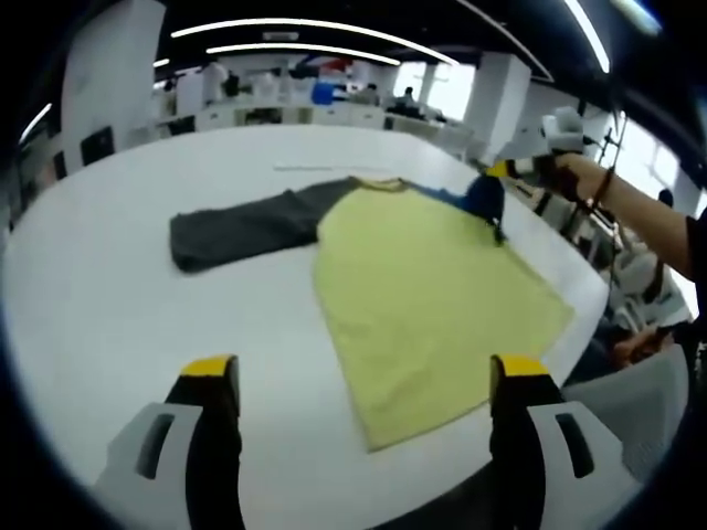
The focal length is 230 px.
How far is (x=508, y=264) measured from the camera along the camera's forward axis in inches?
13.15

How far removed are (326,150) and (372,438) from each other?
2.189ft

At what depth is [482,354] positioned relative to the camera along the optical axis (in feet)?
0.654

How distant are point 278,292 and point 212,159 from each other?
0.529 meters

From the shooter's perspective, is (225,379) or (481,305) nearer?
(225,379)

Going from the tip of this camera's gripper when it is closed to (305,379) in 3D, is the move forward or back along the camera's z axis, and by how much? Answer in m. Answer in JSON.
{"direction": "forward", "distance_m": 0.038}

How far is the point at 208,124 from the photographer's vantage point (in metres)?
1.614

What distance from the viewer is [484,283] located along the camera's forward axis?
0.937 ft

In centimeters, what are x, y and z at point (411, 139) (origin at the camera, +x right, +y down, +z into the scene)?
(23.3, -57.8, 99.7)

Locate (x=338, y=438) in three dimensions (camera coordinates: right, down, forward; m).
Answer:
(-0.017, 0.125, 0.130)

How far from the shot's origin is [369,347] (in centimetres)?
19.3

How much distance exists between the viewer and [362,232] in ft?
1.063

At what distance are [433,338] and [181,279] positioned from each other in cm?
27.7

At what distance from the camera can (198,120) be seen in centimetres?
154.9

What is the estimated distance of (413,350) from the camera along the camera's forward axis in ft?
0.645

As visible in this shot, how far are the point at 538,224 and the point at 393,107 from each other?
252.6 cm

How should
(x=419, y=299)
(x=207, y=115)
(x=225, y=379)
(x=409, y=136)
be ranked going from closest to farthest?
(x=225, y=379) < (x=419, y=299) < (x=409, y=136) < (x=207, y=115)

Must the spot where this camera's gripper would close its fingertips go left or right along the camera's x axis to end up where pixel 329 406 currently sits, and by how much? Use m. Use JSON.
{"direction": "left", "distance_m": 0.022}

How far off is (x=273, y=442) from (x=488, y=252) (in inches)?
15.00

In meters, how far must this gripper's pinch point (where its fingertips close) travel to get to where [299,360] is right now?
0.075

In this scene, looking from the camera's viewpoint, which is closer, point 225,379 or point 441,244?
point 225,379

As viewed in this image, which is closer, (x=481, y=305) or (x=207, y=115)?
(x=481, y=305)

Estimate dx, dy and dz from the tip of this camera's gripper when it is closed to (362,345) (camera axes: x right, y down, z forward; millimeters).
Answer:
(3, 22, 70)

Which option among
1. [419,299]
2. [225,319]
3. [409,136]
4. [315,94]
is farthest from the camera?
[315,94]

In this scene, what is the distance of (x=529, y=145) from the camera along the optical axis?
307.9cm

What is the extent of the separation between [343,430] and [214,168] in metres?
0.584

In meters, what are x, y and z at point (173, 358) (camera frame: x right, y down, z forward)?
(-0.164, 0.085, 0.141)
